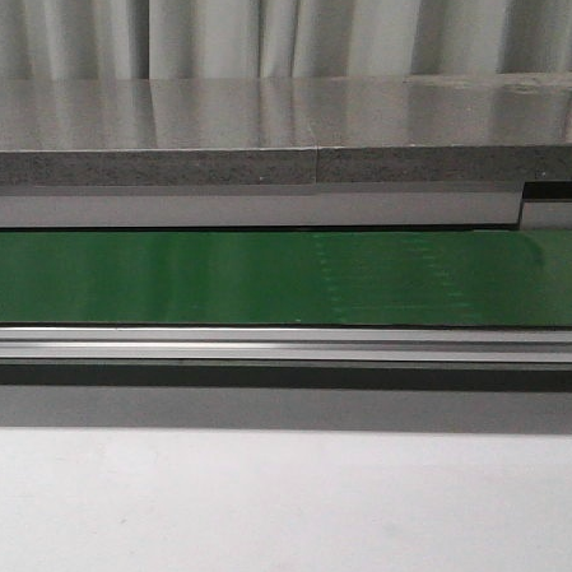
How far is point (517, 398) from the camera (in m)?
0.398
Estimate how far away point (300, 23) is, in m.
1.179
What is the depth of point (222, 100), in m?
1.237
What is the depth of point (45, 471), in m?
0.346
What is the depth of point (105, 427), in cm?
38.1
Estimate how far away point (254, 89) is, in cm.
123.2
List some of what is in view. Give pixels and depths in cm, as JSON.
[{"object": "green conveyor belt", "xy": [463, 278], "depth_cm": 40.4}, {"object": "grey stone counter", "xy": [570, 128], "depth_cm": 119.8}, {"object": "aluminium conveyor side rail", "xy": [133, 344], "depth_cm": 36.7}]
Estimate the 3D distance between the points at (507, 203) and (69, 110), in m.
0.891
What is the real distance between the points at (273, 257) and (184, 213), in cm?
27.4
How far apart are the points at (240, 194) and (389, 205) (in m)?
0.162
